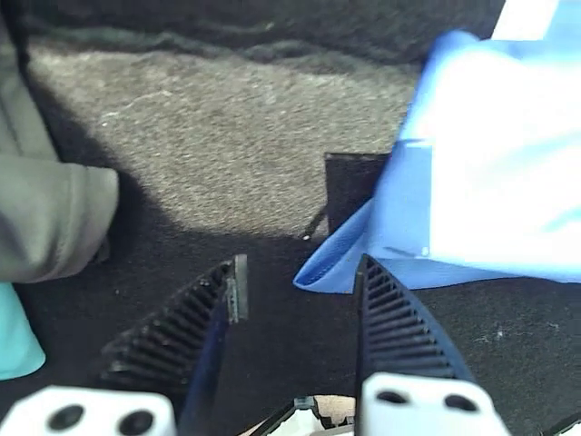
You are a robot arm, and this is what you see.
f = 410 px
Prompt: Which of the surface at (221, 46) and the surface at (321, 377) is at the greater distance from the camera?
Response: surface at (321, 377)

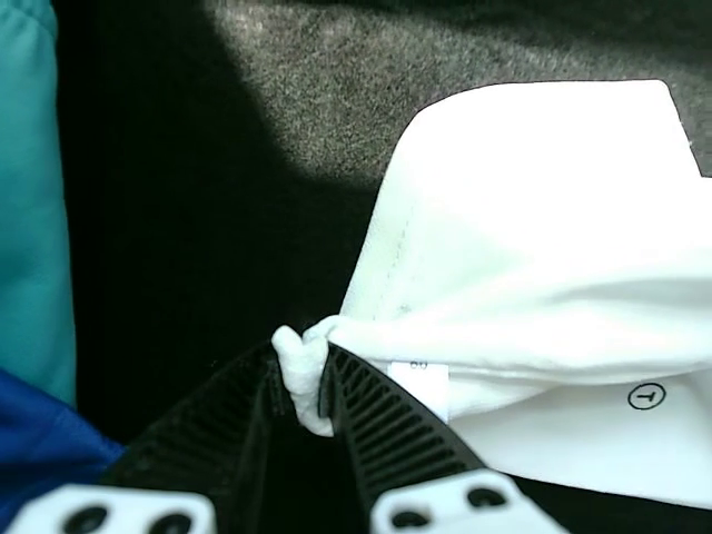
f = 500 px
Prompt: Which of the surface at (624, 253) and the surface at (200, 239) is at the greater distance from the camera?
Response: surface at (200, 239)

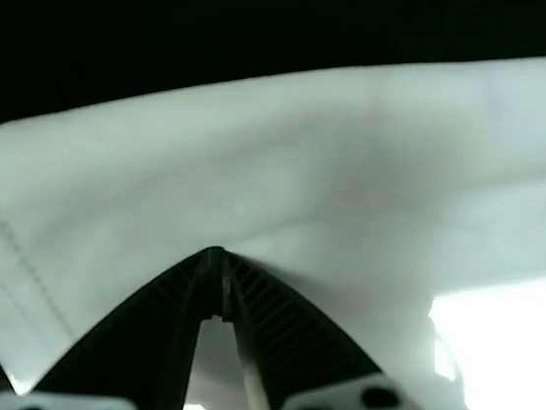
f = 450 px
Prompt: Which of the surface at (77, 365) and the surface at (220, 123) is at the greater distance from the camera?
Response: surface at (220, 123)

